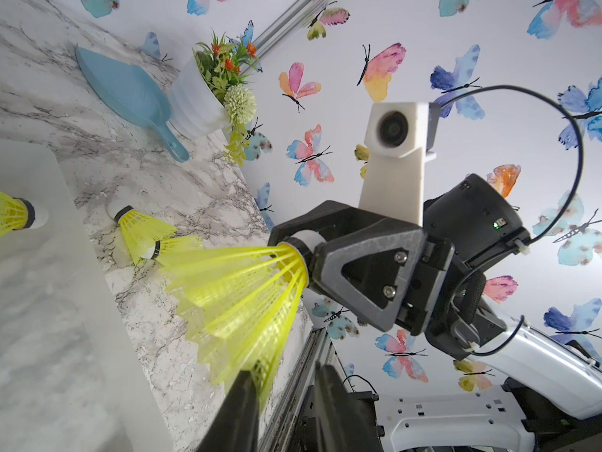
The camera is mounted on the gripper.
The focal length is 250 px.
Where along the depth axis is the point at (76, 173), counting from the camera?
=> 11.5 in
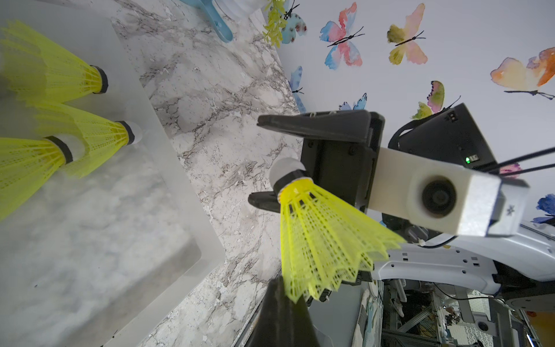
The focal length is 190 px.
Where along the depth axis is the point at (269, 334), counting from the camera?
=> 2.4 in
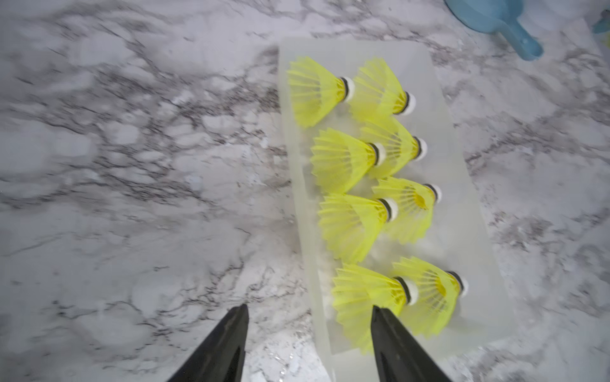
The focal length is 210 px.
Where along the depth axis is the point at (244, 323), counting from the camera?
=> 3.7 in
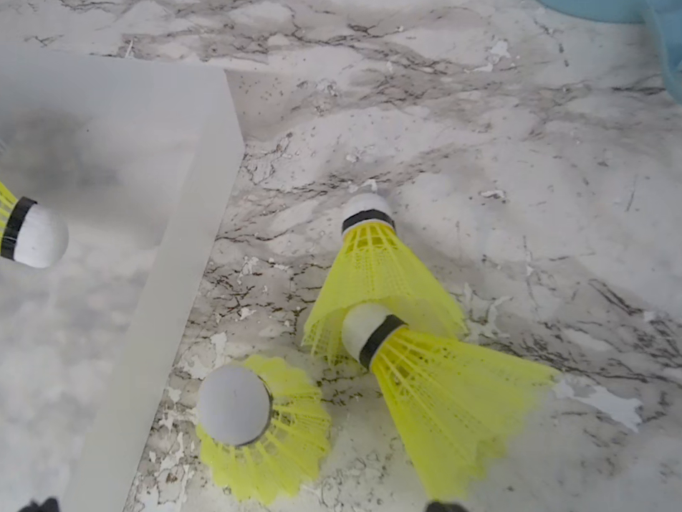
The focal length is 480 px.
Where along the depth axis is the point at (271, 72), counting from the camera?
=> 12.1 in
